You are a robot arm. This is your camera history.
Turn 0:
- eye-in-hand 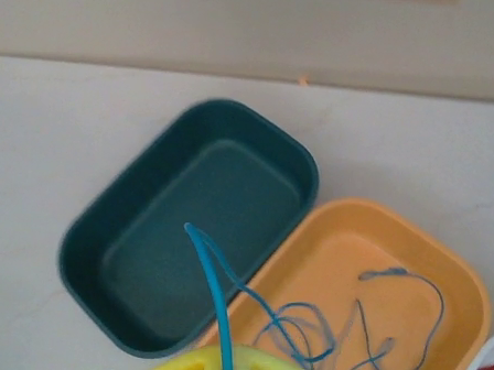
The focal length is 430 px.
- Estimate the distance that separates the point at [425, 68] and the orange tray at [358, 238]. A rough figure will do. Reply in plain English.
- approx 19 cm
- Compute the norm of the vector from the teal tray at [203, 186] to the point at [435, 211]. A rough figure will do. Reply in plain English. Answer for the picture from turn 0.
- The distance is about 24 cm.
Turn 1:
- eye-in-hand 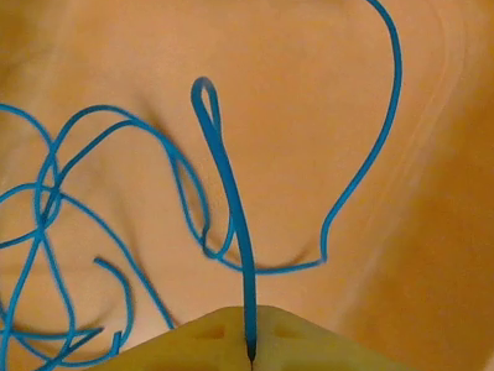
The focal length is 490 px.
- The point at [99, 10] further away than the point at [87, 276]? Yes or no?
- No.
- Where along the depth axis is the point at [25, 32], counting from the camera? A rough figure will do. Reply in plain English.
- 15 cm.
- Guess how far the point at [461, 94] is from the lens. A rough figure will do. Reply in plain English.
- Its depth is about 15 cm.
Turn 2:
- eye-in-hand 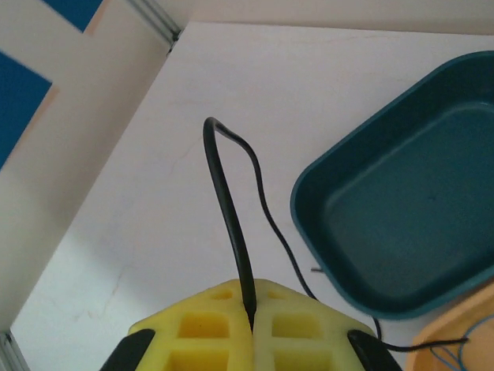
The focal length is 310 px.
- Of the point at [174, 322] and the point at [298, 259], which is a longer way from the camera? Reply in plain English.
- The point at [298, 259] is farther.
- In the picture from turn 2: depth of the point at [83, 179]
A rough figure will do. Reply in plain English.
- Approximately 66 cm.
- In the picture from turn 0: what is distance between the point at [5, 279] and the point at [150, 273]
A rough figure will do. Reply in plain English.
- About 17 cm apart.
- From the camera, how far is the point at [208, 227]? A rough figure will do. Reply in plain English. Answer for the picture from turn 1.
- About 17 cm.
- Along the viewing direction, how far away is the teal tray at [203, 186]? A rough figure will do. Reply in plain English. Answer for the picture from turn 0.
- I'd say 47 cm.
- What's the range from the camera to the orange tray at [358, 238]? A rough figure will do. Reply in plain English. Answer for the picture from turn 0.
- Estimated at 42 cm.
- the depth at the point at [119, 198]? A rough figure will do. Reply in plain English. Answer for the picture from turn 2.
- Somewhere near 55 cm.
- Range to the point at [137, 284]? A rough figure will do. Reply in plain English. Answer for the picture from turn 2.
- Estimated at 47 cm.
